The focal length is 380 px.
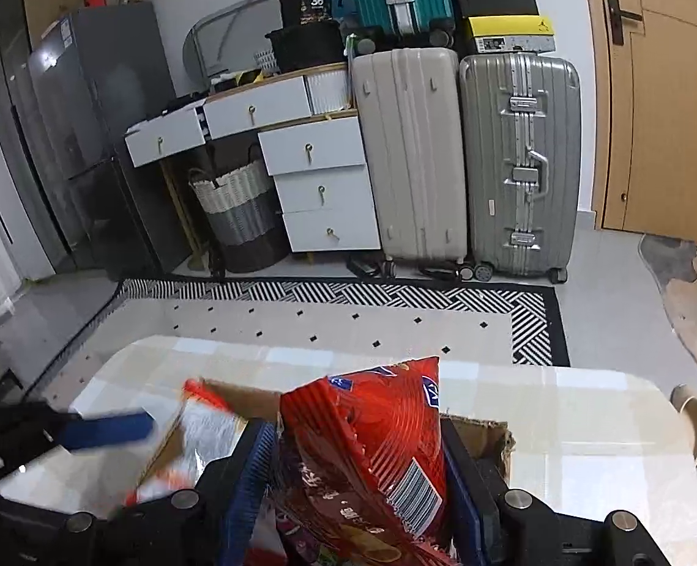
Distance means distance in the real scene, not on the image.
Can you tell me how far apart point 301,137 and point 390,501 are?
1358mm

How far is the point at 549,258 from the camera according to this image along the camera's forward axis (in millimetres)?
1222

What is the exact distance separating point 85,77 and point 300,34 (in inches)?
44.49

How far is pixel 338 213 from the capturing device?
4.740 ft

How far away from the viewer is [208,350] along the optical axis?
1.414 ft

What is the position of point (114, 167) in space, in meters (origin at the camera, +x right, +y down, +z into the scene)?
(-1.175, -0.629, 1.577)

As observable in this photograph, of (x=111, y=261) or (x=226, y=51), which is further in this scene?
(x=111, y=261)

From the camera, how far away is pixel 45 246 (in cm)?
225.3

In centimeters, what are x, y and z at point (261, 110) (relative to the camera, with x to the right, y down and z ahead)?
(-31.3, -64.1, 125.3)

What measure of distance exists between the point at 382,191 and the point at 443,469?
1289mm

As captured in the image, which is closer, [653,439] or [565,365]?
[653,439]

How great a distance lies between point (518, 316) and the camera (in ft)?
3.837

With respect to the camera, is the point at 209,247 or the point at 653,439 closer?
the point at 653,439

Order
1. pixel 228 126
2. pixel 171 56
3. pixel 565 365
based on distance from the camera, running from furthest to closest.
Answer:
1. pixel 171 56
2. pixel 228 126
3. pixel 565 365

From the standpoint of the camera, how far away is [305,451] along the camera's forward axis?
8.0 centimetres

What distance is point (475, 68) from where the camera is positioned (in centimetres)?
95.4

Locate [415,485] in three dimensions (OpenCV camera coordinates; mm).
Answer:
(16, 46, 75)

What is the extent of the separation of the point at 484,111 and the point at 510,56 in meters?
0.208

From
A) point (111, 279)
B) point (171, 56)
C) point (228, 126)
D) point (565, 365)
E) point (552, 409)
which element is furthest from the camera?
point (111, 279)

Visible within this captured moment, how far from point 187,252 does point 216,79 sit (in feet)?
3.267

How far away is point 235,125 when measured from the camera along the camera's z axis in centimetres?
131.1

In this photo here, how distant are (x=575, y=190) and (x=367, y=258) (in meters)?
0.861

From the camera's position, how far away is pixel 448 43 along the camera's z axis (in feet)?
3.276
